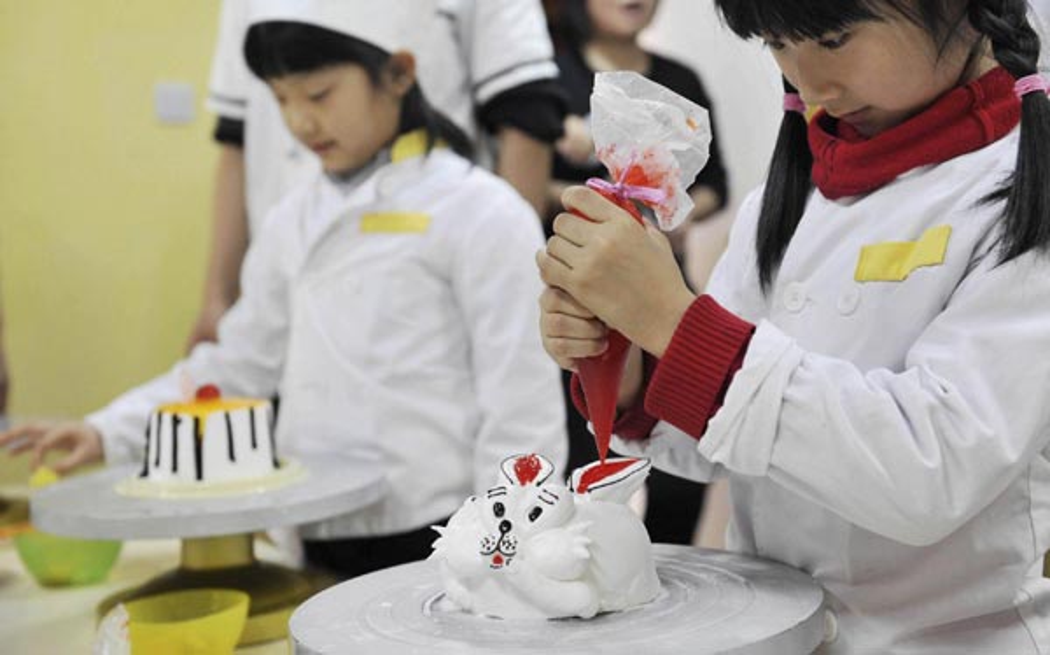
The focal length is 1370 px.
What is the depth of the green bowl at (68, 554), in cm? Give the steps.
Edge pixels: (13, 540), (119, 556)
True size ≈ 11.3 cm
Size in the image = sqrt((119 - 13)^2 + (556 - 540)^2) = 107 px
Depth = focal length * true size / size in the image = 1370 * 11.3 / 107 = 144.7 cm
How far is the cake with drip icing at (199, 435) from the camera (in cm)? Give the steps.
Edge pixels: (146, 434), (273, 435)
True size ≈ 13.2 cm
Size in the image = sqrt((273 - 146)^2 + (435 - 434)^2) = 127 px
Depth = focal length * true size / size in the image = 1370 * 13.2 / 127 = 142.4 cm
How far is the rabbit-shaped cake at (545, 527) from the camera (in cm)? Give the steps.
Edge pixels: (430, 556), (653, 556)
True size ≈ 13.9 cm
Size in the image = 653 - 430 = 223 px
Depth = focal length * true size / size in the image = 1370 * 13.9 / 223 = 85.4 cm
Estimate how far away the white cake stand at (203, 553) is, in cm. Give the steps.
Edge pixels: (31, 500), (388, 488)
True size ≈ 34.2 cm
Size in the image = sqrt((388 - 31)^2 + (500 - 488)^2) = 357 px
Depth = focal length * true size / size in the image = 1370 * 34.2 / 357 = 131.2 cm
